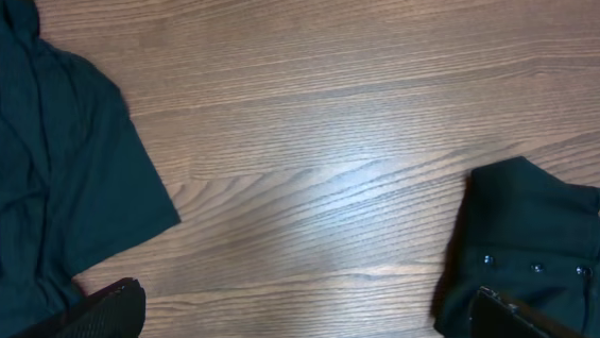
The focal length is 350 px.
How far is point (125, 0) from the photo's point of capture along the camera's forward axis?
0.439m

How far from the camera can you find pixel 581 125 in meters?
0.408

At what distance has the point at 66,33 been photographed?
432 millimetres

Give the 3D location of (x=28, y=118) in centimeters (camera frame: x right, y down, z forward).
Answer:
(-31.4, -5.8, 40.6)

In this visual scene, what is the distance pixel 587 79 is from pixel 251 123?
1.380 ft

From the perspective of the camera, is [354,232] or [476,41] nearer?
[354,232]

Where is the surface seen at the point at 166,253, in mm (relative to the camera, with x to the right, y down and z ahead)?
(-150, 95, 389)

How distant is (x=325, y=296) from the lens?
38.0 cm

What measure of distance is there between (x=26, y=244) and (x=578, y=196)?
578 millimetres

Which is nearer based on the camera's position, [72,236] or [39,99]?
[72,236]

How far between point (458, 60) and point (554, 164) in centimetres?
17.1

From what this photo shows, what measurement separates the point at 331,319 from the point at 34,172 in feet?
1.218

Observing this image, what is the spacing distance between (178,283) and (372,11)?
0.399 metres

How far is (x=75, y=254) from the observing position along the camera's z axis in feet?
1.257

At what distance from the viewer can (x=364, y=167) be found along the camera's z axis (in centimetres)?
40.3

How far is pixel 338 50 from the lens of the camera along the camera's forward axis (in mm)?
426

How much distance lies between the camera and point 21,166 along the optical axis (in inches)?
15.43

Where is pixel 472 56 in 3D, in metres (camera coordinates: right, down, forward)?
(0.214, -0.139, 0.423)

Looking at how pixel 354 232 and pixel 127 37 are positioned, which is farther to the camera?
pixel 127 37

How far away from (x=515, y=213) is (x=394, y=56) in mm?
225

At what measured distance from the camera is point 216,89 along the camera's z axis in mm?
419
